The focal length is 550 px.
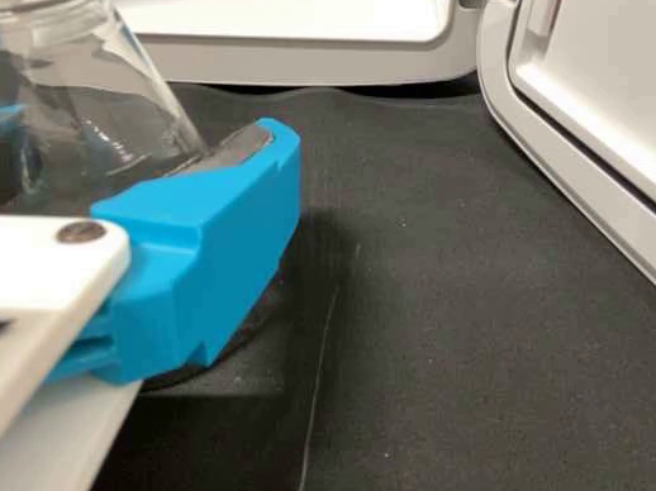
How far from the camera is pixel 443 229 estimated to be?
0.21 metres

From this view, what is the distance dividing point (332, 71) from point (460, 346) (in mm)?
161

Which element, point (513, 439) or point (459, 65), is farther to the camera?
point (459, 65)

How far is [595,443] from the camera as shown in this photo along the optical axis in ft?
0.49

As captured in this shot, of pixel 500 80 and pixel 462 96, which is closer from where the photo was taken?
pixel 500 80

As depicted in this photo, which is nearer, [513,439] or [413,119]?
[513,439]

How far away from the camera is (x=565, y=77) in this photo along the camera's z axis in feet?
0.67

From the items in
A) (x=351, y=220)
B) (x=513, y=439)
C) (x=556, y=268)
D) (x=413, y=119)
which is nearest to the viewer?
(x=513, y=439)

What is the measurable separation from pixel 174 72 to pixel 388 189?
0.13m

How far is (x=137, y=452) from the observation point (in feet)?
0.51

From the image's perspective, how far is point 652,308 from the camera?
0.592ft

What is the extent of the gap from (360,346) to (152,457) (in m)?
0.07

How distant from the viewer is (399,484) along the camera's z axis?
0.479ft

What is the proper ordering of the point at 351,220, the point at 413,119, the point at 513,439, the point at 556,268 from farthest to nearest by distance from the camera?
the point at 413,119 → the point at 351,220 → the point at 556,268 → the point at 513,439

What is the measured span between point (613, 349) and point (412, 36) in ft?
0.56

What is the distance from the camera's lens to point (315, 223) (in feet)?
0.71

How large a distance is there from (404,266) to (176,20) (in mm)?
179

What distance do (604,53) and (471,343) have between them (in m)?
0.11

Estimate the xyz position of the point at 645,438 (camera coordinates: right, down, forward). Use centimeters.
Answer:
(8.7, 5.3, 15.1)

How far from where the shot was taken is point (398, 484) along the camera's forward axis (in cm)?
14.6

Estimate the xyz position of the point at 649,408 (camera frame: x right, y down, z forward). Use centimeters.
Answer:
(9.2, 4.6, 15.7)

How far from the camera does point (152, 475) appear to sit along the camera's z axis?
151 millimetres

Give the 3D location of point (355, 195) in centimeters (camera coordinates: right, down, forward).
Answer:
(1.1, -2.1, 22.7)
